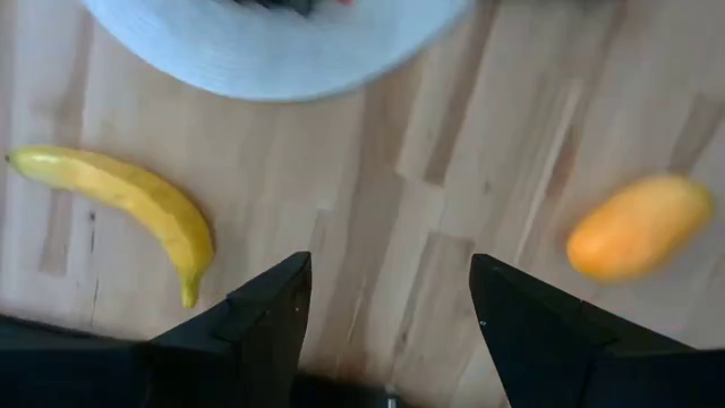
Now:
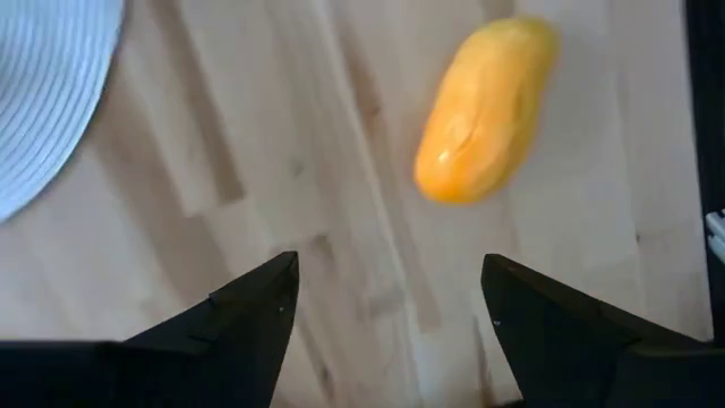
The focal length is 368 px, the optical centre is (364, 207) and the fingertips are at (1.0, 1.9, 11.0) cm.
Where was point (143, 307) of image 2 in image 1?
[317, 216]
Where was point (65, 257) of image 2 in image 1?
[291, 150]
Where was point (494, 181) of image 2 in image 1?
[623, 275]
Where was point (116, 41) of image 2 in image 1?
[433, 38]
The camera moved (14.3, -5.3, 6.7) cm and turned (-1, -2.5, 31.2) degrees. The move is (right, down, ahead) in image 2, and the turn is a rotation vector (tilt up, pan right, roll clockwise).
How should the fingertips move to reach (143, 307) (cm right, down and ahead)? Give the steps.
In image 1: (317, 216)
Lens distortion: small
Without the rotation = (317, 216) rotated by (1, 2.5, -31.2) degrees = (342, 229)
Parallax in x = 342 − 143 = 199 px
Pixels from centre = 342 − 364 = -22 px
Depth = (focal length × move right − pixels from centre × move ahead) ÷ parallax = (368 × 14.3 − (-22) × 6.7) ÷ 199 = (5262.4 − (-147.4)) ÷ 199 = 5409.8 ÷ 199 = 27.2 cm
Right of the camera ≈ -16.6 cm
Down from the camera ≈ 7.5 cm
From the fingertips = (right, down, depth) − fingertips = (-16.6, 7.5, 27.2) − (1.0, 1.9, 11.0) = (-17.6, 5.6, 16.2) cm
Between the fingers? no
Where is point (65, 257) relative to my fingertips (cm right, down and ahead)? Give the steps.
In image 1: (291, 150)
Lens distortion: small
Without the rotation = (291, 150) rotated by (1, 2.5, -31.2) degrees = (286, 186)
Parallax in x = 286 − 65 = 221 px
Pixels from centre = 286 − 364 = -78 px
Depth = (focal length × move right − pixels from centre × move ahead) ÷ parallax = (368 × 14.3 − (-78) × 6.7) ÷ 221 = (5262.4 − (-522.6)) ÷ 221 = 5785 ÷ 221 = 26.2 cm
Right of the camera ≈ -21.6 cm
Down from the camera ≈ 3.7 cm
From the fingertips = (right, down, depth) − fingertips = (-21.6, 3.7, 26.2) − (1.0, 1.9, 11.0) = (-22.6, 1.8, 15.2) cm
Between the fingers? no
